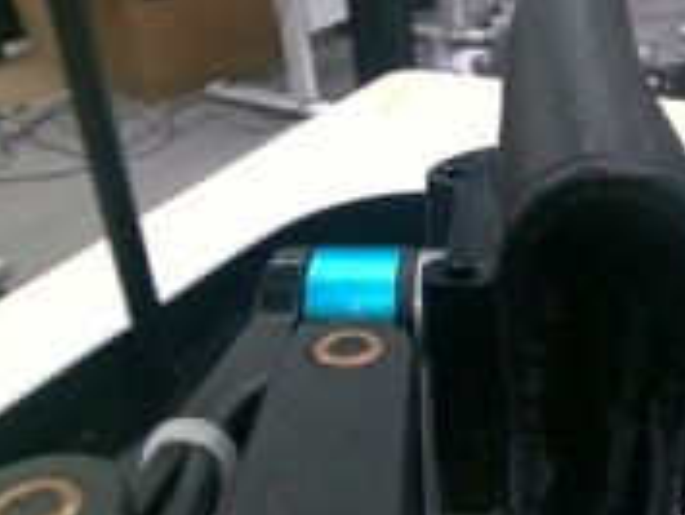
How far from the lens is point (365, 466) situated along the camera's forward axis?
62 mm

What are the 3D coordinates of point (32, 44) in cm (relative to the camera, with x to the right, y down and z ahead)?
(-92.1, -65.2, 273.2)

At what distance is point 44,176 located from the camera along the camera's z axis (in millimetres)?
2270

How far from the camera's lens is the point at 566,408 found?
2.89 inches

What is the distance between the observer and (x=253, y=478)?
0.062 m

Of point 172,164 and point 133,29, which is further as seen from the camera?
point 133,29

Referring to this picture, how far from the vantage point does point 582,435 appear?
0.074 metres

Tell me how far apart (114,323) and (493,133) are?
0.835 feet

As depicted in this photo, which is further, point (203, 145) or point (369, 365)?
point (203, 145)

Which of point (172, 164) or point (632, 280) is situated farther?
point (172, 164)

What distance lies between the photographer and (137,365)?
1.093 feet

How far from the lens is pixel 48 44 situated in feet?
9.024

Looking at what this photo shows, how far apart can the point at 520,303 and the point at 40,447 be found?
271 mm

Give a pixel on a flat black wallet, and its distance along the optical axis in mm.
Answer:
(590, 191), 66 mm

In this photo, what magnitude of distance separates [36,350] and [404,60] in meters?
1.087

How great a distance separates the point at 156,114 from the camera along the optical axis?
8.281 ft

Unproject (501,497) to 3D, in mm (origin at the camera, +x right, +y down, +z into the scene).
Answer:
(16, 23, 82)

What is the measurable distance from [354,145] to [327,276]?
0.462m
